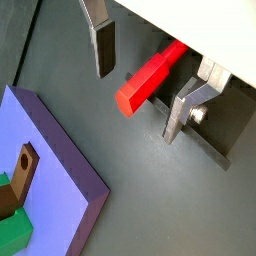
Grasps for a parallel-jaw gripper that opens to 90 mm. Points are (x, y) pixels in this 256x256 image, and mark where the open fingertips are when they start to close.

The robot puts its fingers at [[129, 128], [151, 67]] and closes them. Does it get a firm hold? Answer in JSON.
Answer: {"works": false, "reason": "slips"}

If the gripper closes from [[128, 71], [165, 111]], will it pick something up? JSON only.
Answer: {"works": true}

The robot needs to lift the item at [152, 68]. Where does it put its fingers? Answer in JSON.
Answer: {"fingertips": [[132, 72], [162, 104]]}

